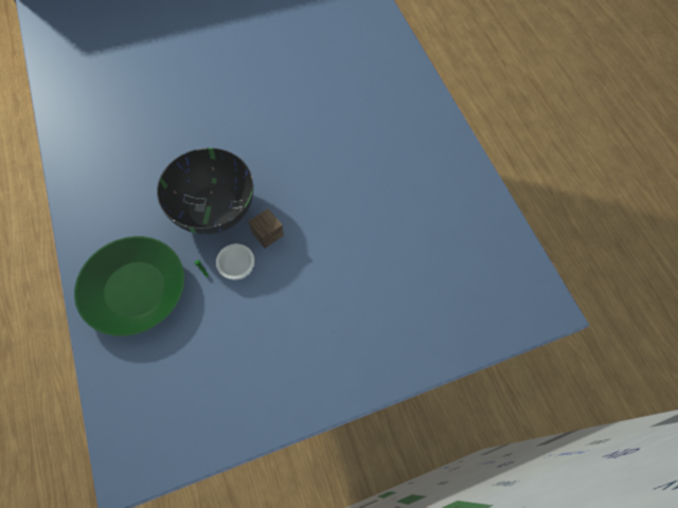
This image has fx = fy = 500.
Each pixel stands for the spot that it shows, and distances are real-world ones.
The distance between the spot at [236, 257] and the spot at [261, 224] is 2.5 in.
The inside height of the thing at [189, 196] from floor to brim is 2.3 in.
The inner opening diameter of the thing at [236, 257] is 1.9 in.
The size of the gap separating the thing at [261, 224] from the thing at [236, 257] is 0.8 in.
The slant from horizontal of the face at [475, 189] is 0°.
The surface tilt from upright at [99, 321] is 54°.
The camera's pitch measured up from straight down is 25°.
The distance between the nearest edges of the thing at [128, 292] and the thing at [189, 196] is 1.2 in.
